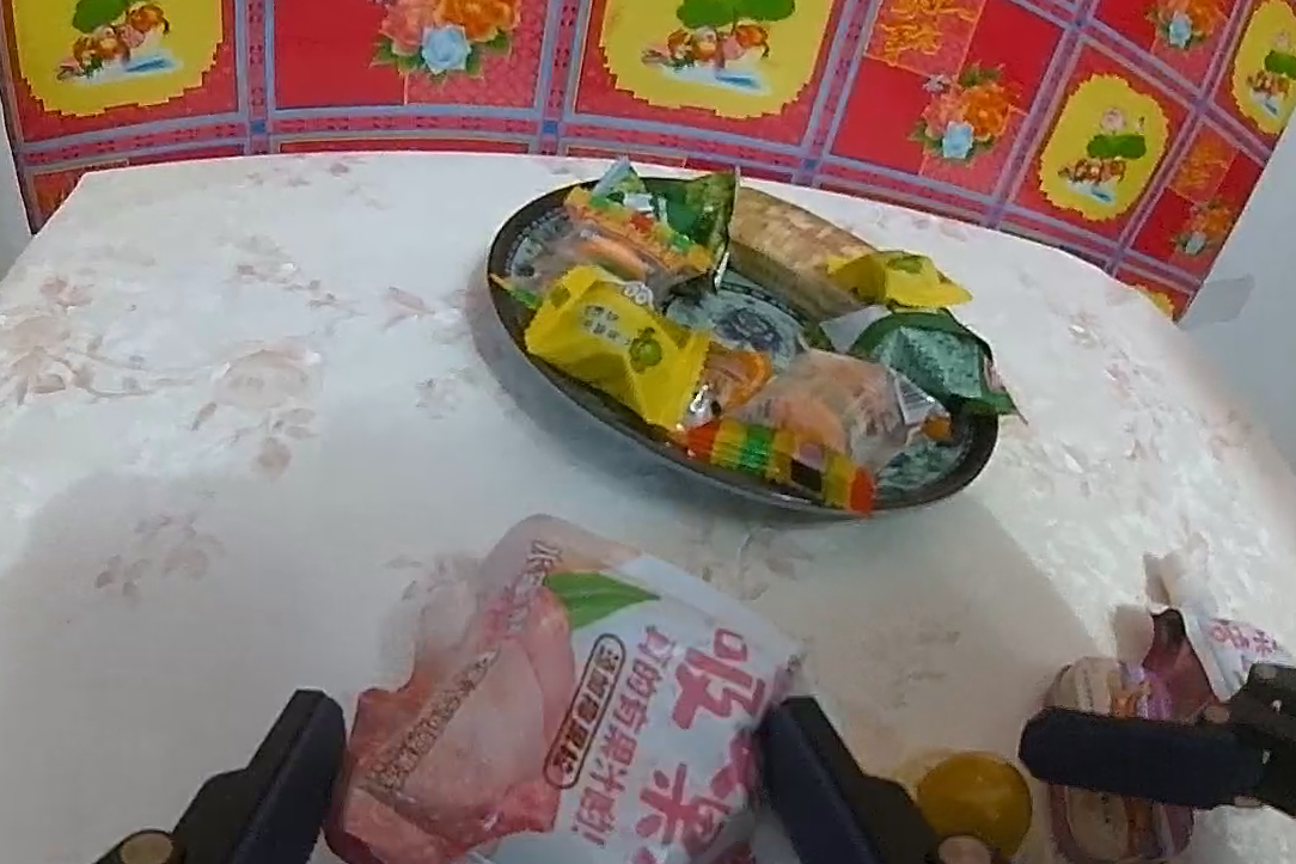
Prompt: Towing the pink-and-white drink pouch and the yellow packet at [590, 330] away from the lens together, is the pink-and-white drink pouch the trailing one?
Response: yes

Prompt: Suppose a laser rangefinder on the camera measures both. Which reflection returns sooner, the yellow packet at [590, 330] or the pink-and-white drink pouch?
Response: the pink-and-white drink pouch

Prompt: Which is safer from a crop that removes the bottom part of the photo, the pink-and-white drink pouch or the yellow packet at [590, 330]?
Response: the yellow packet

